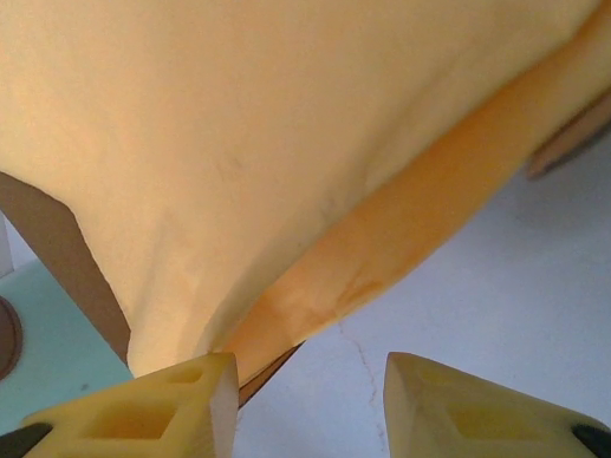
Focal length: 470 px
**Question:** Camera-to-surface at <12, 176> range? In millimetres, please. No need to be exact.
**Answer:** Approximately 169 millimeters.

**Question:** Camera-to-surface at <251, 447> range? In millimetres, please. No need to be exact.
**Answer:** Approximately 310 millimeters.

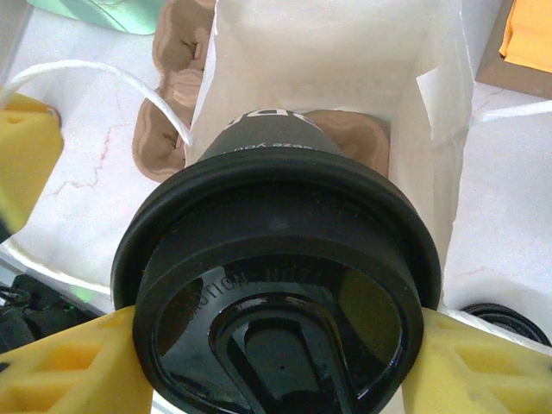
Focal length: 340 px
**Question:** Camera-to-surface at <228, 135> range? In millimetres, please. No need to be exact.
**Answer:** Approximately 115 millimeters.

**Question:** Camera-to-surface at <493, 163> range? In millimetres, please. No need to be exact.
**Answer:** Approximately 369 millimeters.

